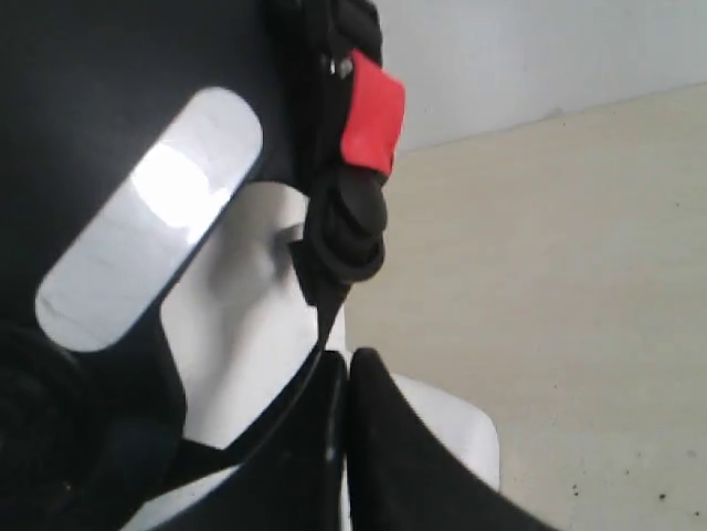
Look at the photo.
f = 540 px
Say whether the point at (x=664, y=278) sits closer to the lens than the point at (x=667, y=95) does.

yes

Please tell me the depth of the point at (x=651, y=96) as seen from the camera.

approx. 0.54 m

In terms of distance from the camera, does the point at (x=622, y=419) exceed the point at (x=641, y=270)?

no

